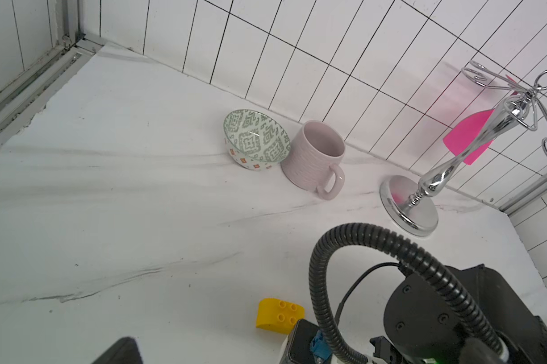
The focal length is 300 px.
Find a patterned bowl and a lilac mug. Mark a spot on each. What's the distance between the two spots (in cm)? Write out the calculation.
Patterned bowl: at (256, 136), depth ≈ 53.2 cm
Lilac mug: at (315, 155), depth ≈ 50.0 cm
Gap across the image ≈ 10.9 cm
Depth gap = 53.2 - 50.0 = 3.2 cm
Total distance = sqrt(gap across the image^2 + depth gap^2) = sqrt(10.9^2 + 3.2^2) = 11.4 cm
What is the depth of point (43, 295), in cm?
28.9
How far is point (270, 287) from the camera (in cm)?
40.7
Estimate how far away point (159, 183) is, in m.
0.418
